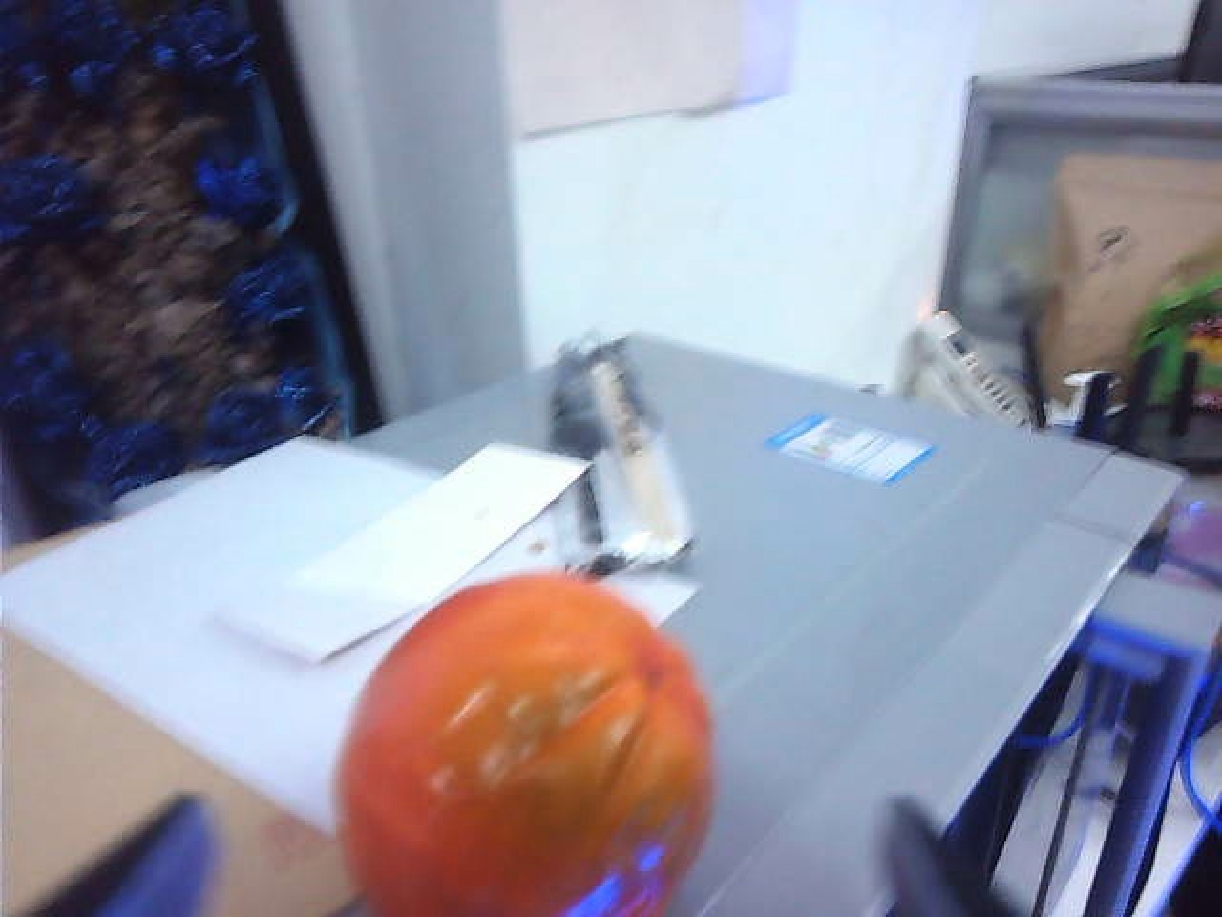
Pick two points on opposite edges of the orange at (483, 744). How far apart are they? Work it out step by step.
True span ≈ 6.9 cm
Edge pixels: (346, 744), (713, 744)
Span in pixels = 713 − 346 = 367 px
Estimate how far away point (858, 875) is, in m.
0.20
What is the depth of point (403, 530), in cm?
33.2
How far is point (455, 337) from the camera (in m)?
0.69
